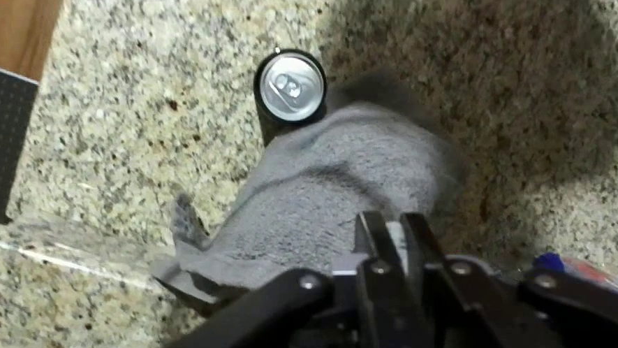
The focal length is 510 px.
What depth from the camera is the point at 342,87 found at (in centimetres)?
55.4

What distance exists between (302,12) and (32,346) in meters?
0.42

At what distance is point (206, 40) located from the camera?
541 mm

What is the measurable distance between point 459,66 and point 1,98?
1.22 meters

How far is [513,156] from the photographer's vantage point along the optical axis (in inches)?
23.87

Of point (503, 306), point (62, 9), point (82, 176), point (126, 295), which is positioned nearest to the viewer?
point (503, 306)

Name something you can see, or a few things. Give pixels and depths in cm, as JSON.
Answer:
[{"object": "granite counter", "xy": [167, 110], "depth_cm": 55.0}, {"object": "dark can", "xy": [291, 87], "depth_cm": 44.1}, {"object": "raised ledge", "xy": [55, 256], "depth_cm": 45.6}]

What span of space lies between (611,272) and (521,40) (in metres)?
0.32

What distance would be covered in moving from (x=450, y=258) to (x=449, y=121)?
18.72 inches

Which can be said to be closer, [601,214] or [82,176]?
[82,176]

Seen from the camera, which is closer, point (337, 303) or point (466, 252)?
point (337, 303)

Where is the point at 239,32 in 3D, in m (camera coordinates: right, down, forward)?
(-0.073, -0.147, 0.543)

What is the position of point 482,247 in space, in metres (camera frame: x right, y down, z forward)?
(0.212, 0.091, 0.625)

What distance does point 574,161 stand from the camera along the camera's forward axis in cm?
61.6

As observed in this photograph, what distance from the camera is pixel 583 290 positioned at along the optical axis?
0.12m

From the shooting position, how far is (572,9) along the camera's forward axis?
580 millimetres

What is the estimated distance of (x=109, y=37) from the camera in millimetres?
529

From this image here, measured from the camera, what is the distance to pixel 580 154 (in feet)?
2.02
